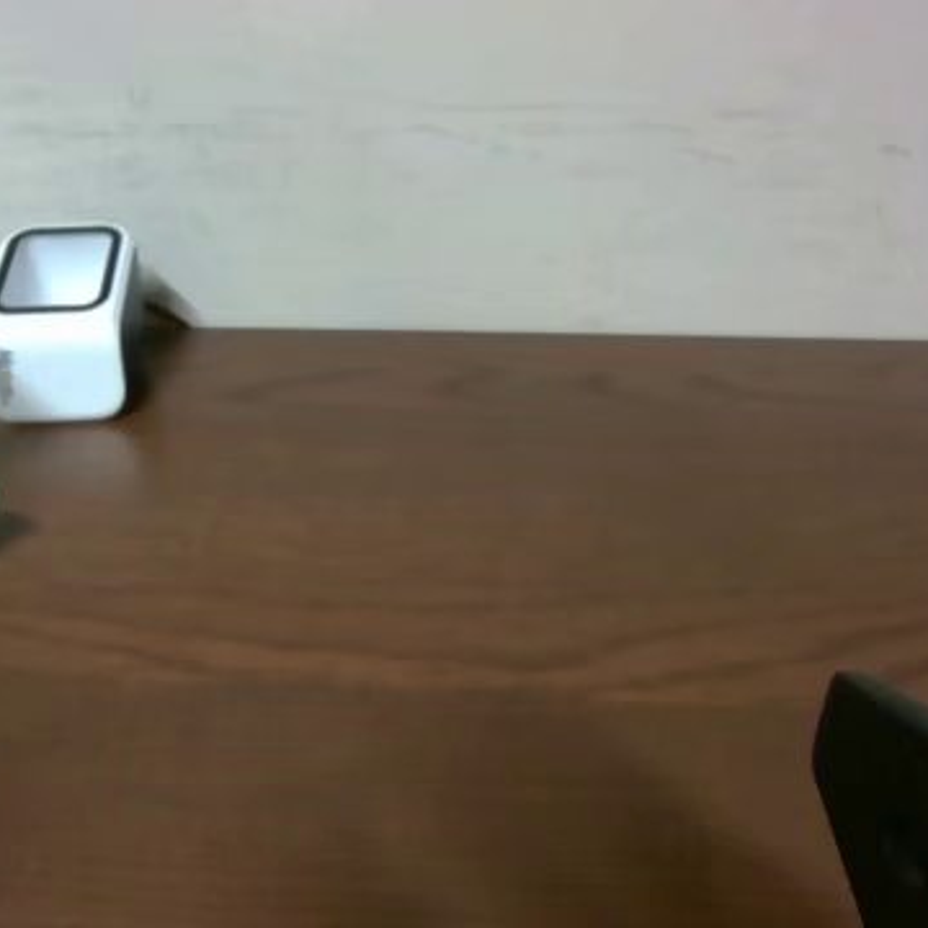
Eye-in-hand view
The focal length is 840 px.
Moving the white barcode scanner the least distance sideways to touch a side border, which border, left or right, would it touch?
left
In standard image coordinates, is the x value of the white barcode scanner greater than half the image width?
no
